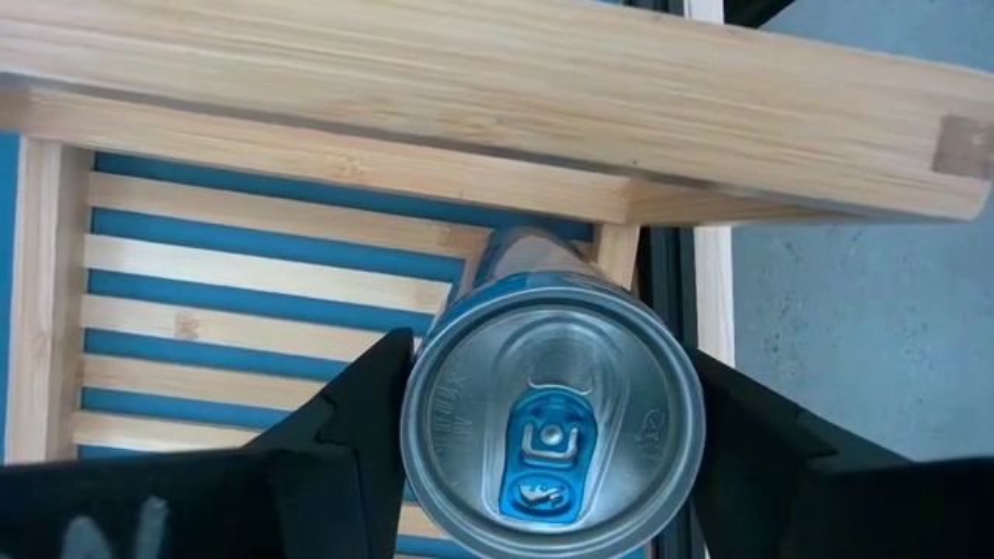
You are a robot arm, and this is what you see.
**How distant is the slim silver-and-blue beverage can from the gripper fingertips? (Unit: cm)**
approximately 1.9 cm

